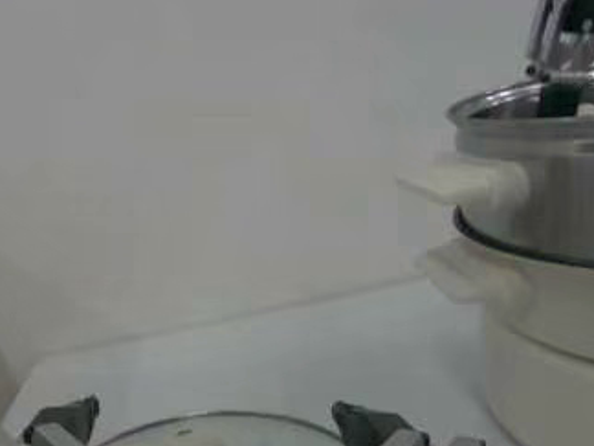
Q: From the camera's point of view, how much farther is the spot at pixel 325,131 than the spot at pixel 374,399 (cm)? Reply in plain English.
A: by 16.7 centimetres
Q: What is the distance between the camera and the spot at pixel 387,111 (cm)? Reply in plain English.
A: That's 67.4 centimetres.
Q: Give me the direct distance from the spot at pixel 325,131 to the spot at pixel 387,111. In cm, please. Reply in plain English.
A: The distance is about 6.8 centimetres.
